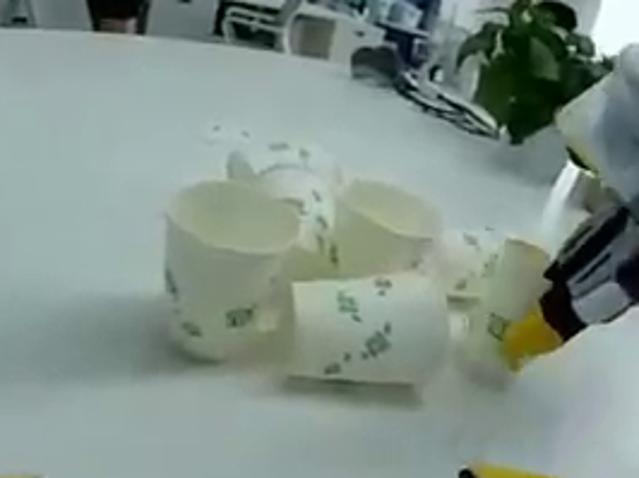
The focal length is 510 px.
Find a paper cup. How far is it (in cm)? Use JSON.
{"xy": [375, 330], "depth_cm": 26.2}
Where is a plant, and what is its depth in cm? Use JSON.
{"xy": [532, 51], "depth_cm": 71.1}
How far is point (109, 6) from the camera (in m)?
2.190
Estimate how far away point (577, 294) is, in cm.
24.7
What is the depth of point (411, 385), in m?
0.302
